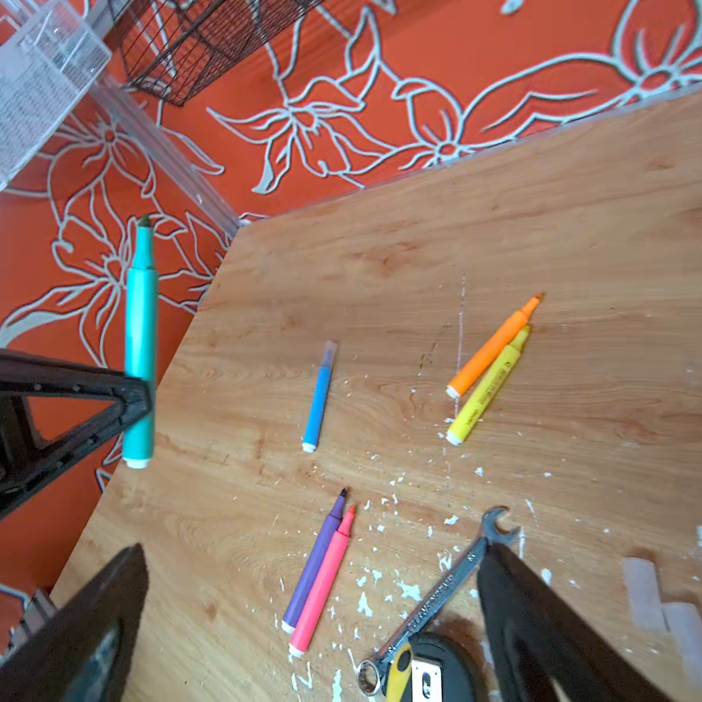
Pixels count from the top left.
Suppose the picture is drawn on a screen starting at its bottom row. Which shows up first, the tape measure or the green pen @ column 141, row 332?

the tape measure

A guess about which side of the tape measure the green pen @ column 141, row 332 is on turned out incorrect. Which side was guessed, left or right?

right

If you walked around to the far side and faced the camera, would the green pen @ column 141, row 332 be on your right or left relative to the tape measure?

right

Suppose the green pen @ column 141, row 332 and the orange pen @ column 484, row 357 were shifted, keeping their distances from the camera, so it looked straight through both. Which would be in front, the orange pen @ column 484, row 357 or the green pen @ column 141, row 332?

the green pen

A rope from the camera is just long enough to reach the orange pen @ column 484, row 357. Would it reach the tape measure too?

yes

